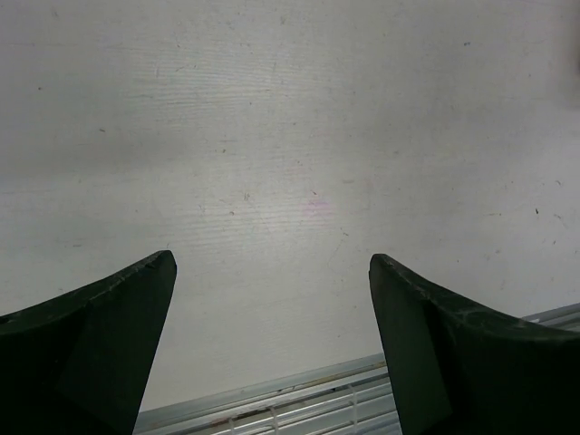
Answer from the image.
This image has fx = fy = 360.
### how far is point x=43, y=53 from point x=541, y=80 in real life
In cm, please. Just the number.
48.3

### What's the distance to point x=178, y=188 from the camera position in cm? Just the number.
29.9

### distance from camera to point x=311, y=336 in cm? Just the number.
38.2

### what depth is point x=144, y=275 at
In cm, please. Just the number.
12.2

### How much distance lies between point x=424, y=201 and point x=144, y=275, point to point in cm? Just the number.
33.4

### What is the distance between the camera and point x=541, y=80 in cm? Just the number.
39.5

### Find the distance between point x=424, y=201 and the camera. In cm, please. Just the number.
38.5

